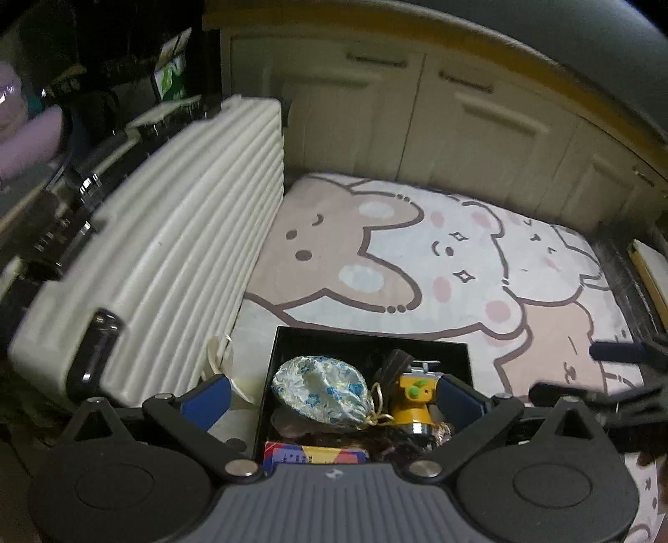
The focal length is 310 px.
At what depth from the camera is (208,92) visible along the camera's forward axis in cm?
47.4

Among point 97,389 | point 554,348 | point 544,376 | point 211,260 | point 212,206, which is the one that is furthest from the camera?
point 554,348

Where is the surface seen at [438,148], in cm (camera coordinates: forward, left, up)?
(54.3, -21.0, 31.2)

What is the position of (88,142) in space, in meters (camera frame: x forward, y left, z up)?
(0.356, 0.422, 0.279)

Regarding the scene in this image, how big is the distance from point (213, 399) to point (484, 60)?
0.602 meters

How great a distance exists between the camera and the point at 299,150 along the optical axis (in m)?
0.580

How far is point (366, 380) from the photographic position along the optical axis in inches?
12.11

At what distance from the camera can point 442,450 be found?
0.217 feet

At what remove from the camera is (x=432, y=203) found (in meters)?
0.567

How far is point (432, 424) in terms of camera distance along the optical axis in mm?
280

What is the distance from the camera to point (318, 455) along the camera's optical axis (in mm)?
247

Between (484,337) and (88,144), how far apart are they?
0.703m

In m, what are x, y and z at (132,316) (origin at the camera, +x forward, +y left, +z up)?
(0.174, 0.131, -0.008)

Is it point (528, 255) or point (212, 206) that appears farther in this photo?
point (528, 255)

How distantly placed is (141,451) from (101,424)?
29mm

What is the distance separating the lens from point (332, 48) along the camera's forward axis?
0.404 metres

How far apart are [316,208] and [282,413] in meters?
0.370

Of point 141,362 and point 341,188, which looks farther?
point 341,188

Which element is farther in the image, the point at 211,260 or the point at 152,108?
the point at 152,108

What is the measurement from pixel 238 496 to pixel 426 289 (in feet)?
1.359

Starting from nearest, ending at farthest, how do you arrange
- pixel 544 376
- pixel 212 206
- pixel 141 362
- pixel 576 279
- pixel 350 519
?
pixel 350 519
pixel 141 362
pixel 212 206
pixel 544 376
pixel 576 279

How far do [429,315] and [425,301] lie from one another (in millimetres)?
24

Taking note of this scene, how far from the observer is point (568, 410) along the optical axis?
0.235 ft
